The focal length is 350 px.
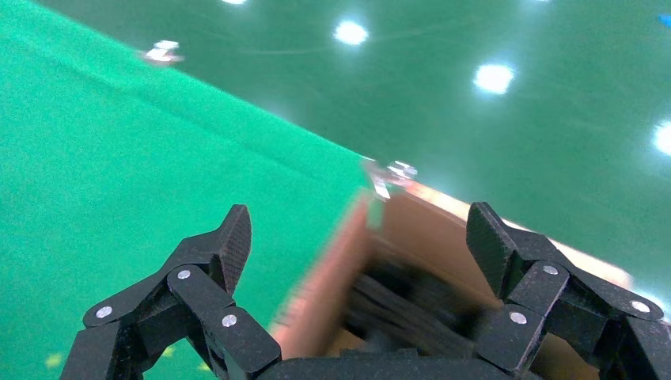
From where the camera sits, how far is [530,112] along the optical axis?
51.2 cm

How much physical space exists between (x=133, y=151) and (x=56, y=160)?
13.0 centimetres

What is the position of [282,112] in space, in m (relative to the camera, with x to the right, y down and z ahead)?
(-0.088, -0.129, 0.551)

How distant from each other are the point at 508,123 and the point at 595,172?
0.434 ft

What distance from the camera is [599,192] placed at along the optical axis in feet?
1.51

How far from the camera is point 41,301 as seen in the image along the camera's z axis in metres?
0.48

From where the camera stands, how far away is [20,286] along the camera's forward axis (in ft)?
1.61

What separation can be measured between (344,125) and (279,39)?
214 millimetres

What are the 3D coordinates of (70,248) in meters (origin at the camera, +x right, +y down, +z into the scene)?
(-0.394, 0.081, 0.503)

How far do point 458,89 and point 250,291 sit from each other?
0.43 meters

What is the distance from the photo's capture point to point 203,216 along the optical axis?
19.74 inches

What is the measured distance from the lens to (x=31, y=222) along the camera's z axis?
20.49 inches

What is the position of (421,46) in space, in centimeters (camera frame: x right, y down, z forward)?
(13.9, -24.5, 57.0)

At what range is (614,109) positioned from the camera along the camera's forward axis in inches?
20.06

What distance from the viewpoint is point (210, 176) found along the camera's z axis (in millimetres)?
523

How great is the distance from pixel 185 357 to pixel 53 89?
534 mm

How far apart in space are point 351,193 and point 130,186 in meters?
0.34

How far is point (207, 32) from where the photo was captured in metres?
0.63

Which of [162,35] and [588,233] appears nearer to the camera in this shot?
[588,233]
